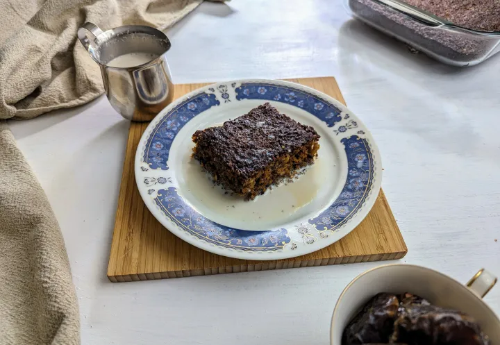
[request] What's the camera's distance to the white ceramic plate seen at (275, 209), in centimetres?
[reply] 43.0 cm.
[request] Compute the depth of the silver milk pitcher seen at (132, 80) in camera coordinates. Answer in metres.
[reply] 0.461 m.
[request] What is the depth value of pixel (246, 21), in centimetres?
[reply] 65.0 cm.
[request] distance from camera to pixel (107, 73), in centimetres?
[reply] 45.7 cm.
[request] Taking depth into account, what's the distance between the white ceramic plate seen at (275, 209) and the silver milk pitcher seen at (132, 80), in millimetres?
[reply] 161 mm.
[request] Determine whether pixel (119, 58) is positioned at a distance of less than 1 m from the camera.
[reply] Yes.
